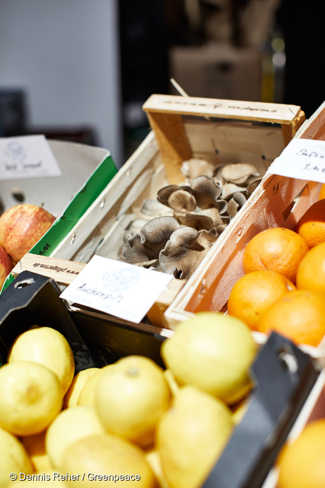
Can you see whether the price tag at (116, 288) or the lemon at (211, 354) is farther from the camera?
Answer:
the price tag
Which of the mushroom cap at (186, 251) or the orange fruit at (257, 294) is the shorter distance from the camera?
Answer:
the orange fruit
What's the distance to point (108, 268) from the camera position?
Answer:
60.3 centimetres
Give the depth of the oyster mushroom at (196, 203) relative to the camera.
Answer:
76.4 centimetres
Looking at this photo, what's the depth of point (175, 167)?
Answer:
88.1 centimetres
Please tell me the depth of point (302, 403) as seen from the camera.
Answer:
47.4 centimetres
